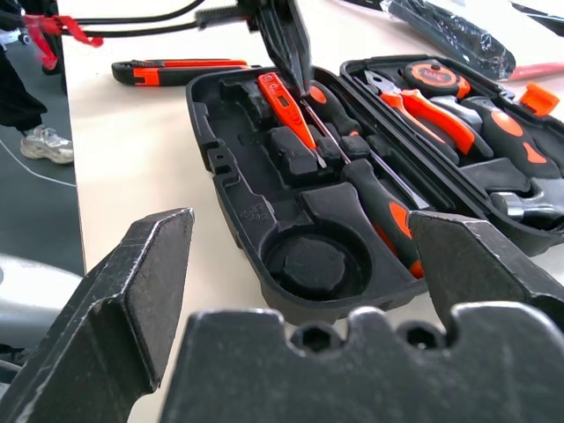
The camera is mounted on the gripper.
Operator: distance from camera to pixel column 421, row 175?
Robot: 23.0 cm, roughly.
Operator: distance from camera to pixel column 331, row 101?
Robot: 29.2 cm, roughly.
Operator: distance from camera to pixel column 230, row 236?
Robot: 21.3 cm, roughly.
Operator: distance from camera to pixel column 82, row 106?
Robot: 31.7 cm, roughly.
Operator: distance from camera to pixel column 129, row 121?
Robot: 30.3 cm, roughly.
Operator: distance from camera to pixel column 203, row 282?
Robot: 18.7 cm, roughly.
